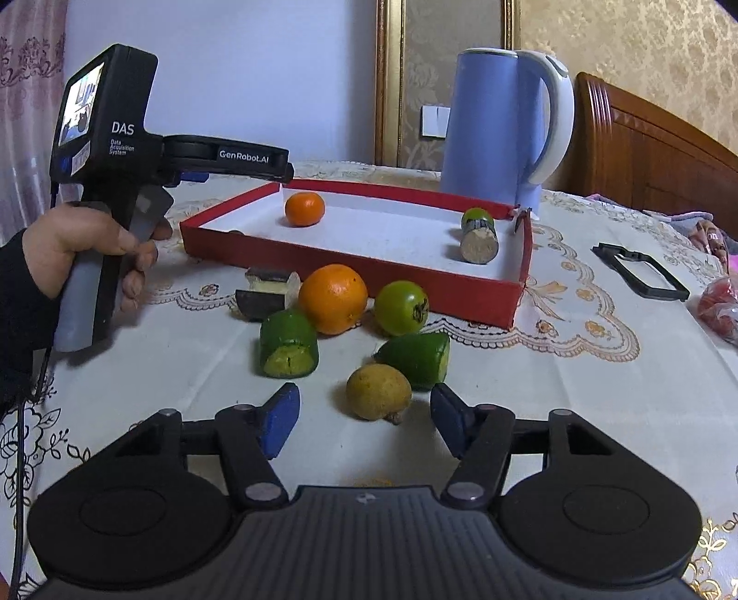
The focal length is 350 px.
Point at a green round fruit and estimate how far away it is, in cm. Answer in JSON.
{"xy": [401, 305], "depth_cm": 20.4}
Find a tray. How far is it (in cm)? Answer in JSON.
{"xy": [390, 234], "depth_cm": 35.8}
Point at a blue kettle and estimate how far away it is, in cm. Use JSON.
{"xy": [501, 155], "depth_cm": 37.5}
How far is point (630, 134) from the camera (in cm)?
76.3
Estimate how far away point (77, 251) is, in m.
0.150
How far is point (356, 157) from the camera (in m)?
1.008
